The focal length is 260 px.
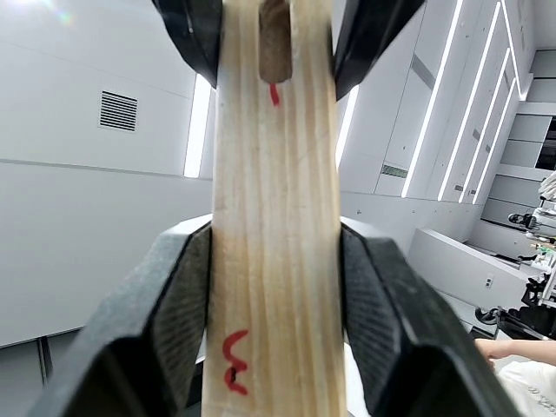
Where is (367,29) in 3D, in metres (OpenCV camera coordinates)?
(0.030, -0.060, 0.086)

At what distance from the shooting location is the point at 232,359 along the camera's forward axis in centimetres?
7.9

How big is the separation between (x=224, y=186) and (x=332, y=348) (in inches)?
2.36

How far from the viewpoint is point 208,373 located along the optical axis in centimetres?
7.8

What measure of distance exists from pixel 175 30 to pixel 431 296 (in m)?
0.105

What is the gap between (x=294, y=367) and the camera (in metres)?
0.077

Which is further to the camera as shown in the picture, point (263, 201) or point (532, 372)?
point (532, 372)

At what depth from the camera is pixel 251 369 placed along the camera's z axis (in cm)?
7.8

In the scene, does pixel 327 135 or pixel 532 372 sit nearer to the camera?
pixel 327 135

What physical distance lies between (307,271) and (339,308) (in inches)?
0.57

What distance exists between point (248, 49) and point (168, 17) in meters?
0.027

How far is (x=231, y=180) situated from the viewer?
8.6 centimetres

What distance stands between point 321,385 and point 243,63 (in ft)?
0.348

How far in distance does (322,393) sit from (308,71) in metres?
0.102

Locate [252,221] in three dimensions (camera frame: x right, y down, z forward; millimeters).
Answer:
(-8, 2, 84)

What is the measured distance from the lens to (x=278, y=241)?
0.083 m

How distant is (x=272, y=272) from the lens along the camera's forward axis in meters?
0.081

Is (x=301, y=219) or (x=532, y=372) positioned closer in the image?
(x=301, y=219)

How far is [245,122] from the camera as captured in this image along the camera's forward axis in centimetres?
8.9

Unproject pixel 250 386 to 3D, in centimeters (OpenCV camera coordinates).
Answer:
(-0.8, 5.1, 7.8)

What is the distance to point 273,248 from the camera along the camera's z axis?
0.083 m
